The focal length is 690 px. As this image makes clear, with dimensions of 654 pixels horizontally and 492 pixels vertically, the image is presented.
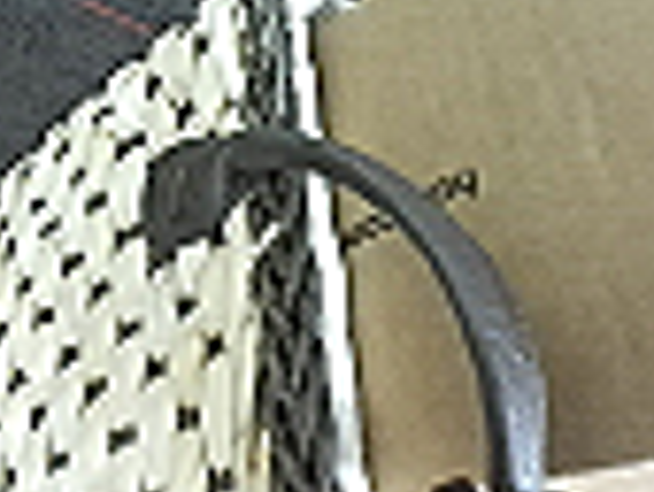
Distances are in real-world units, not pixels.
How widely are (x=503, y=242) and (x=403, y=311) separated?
0.097ft

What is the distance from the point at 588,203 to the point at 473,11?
0.066 meters

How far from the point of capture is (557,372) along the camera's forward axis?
0.149m

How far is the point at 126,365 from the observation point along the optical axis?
0.207m

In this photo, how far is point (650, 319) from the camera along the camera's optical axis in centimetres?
13.7

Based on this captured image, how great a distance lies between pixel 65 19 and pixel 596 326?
0.360 metres

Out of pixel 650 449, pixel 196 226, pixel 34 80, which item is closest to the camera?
pixel 650 449

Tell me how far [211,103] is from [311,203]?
0.056 m

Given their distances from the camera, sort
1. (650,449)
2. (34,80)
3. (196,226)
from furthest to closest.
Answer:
(34,80) → (196,226) → (650,449)

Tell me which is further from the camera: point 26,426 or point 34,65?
point 34,65

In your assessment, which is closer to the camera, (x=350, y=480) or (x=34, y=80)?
(x=350, y=480)

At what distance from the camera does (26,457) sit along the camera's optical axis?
0.229 m

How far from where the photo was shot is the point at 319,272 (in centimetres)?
17.4

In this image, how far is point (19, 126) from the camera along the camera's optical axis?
1.232 ft

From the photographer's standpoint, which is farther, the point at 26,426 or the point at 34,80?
the point at 34,80

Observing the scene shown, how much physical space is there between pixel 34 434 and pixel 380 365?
129mm

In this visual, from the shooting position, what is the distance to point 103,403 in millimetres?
209

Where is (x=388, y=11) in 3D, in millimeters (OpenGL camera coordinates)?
(19, 71, -206)

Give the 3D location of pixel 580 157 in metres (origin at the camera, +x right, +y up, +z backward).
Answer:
(0.058, 0.020, -0.154)

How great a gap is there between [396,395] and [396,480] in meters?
0.019

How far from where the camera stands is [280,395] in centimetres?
16.4

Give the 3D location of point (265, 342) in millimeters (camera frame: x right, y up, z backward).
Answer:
(-15, -23, -169)

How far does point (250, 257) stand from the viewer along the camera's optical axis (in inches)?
7.06
